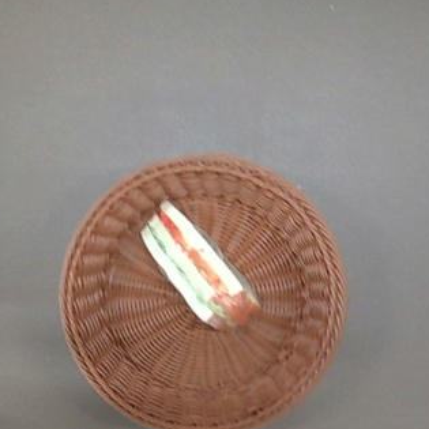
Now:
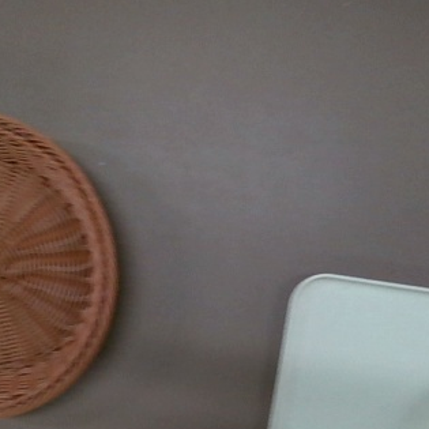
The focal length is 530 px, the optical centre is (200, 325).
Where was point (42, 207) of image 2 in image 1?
[251, 234]
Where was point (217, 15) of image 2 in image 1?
[396, 37]
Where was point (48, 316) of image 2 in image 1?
[264, 333]
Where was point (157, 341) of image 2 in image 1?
[363, 341]
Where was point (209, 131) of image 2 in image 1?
[397, 144]
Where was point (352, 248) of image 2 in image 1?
out of view
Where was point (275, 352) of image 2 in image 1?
out of view
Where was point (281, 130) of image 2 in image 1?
out of view
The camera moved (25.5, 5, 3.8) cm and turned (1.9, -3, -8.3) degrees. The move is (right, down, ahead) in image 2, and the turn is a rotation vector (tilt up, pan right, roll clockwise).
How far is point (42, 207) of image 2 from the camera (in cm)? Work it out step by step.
Same point in image 1: (251, 234)
Lens distortion: small
Corrected for the turn = (251, 234) rotated by (-1.9, 3, 8.3) degrees = (290, 262)
Disparity in x = 290 - 42 = 248 px
Pixels from centre = 290 - 200 = 90 px
Depth = (focal length * move right - pixels from centre * move ahead) / disparity = (530 * 25.5 - 90 * 3.8) / 248 = (13515 - 342) / 248 = 13173 / 248 = 53.1 cm
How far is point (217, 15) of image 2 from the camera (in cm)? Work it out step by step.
Same point in image 1: (396, 37)
Lens distortion: small
Corrected for the turn = (396, 37) rotated by (-1.9, 3, 8.3) degrees = (463, 86)
Disparity in x = 463 - 217 = 246 px
Pixels from centre = 463 - 200 = 263 px
Depth = (focal length * move right - pixels from centre * move ahead) / disparity = (530 * 25.5 - 263 * 3.8) / 246 = (13515 - 999.4) / 246 = 12515.6 / 246 = 50.9 cm
